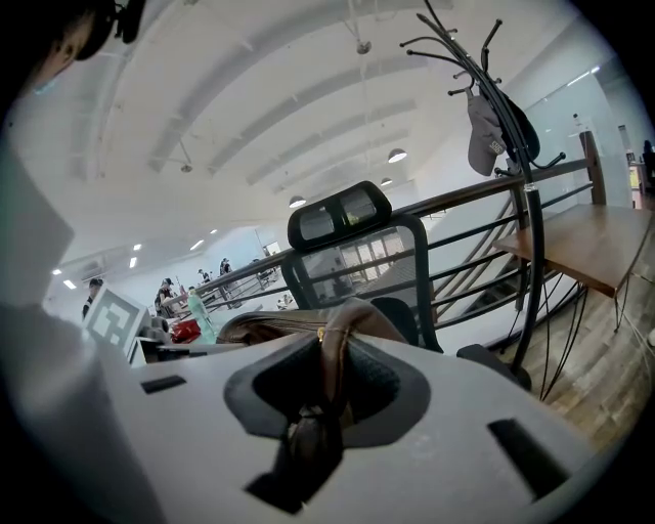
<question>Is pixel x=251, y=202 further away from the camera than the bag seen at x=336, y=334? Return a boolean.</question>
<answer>true</answer>
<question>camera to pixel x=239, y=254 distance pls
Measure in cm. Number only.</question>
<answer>589.3</answer>
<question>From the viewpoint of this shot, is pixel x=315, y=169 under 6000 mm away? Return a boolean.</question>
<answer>true</answer>
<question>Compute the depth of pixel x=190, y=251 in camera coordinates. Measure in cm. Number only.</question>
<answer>531.2</answer>
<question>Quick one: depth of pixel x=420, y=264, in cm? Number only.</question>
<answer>43.7</answer>
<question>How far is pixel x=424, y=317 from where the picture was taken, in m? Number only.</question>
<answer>0.423</answer>
